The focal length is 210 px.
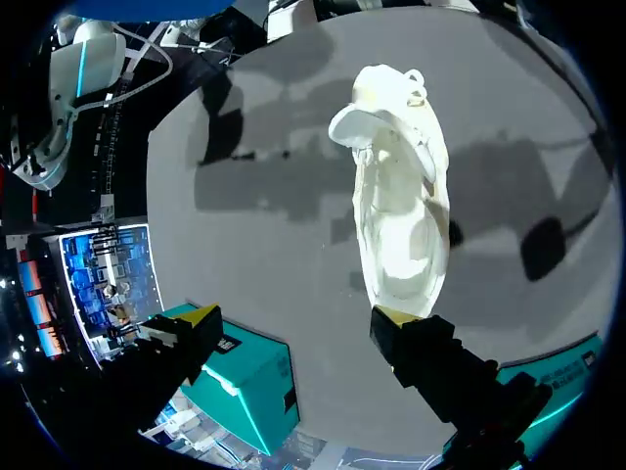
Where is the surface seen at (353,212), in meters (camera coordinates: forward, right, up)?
(0.265, 0.063, 0.027)

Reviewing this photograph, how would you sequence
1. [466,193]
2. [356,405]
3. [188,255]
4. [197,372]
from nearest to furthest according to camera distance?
1. [197,372]
2. [466,193]
3. [356,405]
4. [188,255]

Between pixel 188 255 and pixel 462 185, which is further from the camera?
pixel 188 255

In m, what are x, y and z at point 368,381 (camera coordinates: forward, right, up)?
(0.281, 0.109, -0.258)

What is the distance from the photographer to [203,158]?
40.1 cm

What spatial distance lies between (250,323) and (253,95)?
0.452 meters

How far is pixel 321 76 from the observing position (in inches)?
9.98

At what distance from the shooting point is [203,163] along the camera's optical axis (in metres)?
0.402

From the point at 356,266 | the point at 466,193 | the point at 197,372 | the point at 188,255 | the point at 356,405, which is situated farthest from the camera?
the point at 188,255

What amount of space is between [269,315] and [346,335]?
0.491 feet

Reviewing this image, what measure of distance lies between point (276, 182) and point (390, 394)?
1.372ft

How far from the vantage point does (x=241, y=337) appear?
1.215ft

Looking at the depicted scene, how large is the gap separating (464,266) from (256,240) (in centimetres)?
32.1

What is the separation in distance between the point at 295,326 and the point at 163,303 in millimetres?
640

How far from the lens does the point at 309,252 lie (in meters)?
0.304

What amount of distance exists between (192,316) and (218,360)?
28.6cm

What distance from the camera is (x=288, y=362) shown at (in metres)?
0.348

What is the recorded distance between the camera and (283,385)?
0.326 m

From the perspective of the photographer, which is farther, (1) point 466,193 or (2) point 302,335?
(2) point 302,335

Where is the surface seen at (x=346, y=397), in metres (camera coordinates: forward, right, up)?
(0.305, 0.081, -0.320)

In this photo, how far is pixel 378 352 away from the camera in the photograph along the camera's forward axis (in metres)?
0.269

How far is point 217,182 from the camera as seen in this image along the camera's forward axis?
384mm
